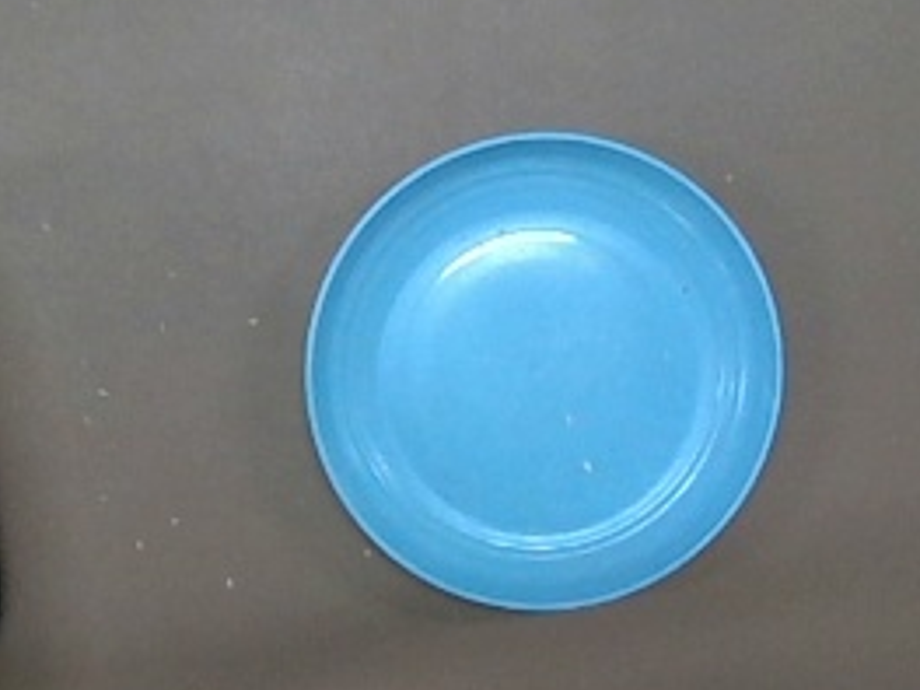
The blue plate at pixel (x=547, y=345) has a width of 19.7 centimeters.
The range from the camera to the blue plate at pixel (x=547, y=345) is 57.7 centimeters.
